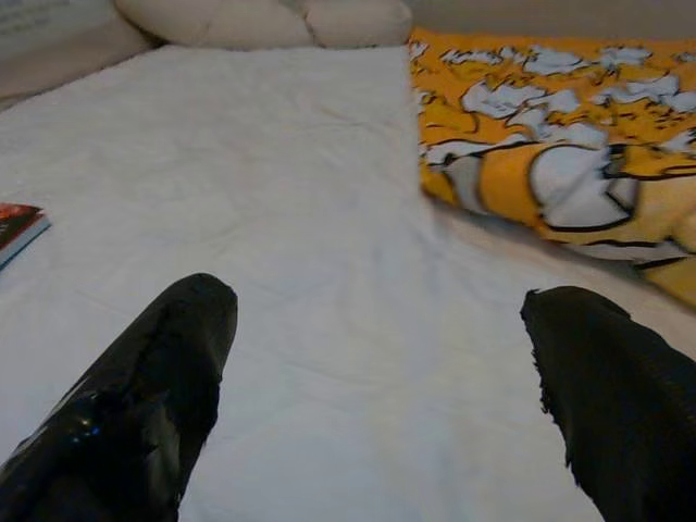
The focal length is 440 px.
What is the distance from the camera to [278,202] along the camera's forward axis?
500mm

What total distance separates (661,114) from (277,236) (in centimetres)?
62.6

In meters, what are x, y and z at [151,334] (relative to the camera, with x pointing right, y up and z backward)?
(-0.033, -0.013, -0.072)

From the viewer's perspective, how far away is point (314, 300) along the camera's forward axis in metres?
0.371

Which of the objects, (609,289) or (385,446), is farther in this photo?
(609,289)

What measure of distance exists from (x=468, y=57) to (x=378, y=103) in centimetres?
34.0

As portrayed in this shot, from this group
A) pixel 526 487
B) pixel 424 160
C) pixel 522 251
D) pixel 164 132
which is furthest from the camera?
pixel 164 132

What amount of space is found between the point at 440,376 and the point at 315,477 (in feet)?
0.354

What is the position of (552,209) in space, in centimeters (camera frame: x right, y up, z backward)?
(17.8, 4.1, -38.1)

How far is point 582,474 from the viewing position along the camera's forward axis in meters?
0.077

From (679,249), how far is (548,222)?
0.096m

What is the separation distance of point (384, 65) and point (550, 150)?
2.115 ft

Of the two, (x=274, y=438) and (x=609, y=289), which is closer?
(x=274, y=438)

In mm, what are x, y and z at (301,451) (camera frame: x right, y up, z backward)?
(-29, -121, -273)

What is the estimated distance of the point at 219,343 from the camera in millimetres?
90

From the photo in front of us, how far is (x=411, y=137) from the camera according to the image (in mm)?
641

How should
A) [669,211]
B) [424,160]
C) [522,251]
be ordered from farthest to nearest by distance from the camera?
[424,160]
[522,251]
[669,211]

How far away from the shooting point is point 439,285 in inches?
15.03

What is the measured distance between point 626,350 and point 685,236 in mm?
318

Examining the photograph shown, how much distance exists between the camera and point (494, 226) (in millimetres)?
447

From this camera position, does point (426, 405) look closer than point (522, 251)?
Yes

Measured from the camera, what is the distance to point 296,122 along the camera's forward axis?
70.2cm

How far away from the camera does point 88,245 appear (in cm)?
44.0
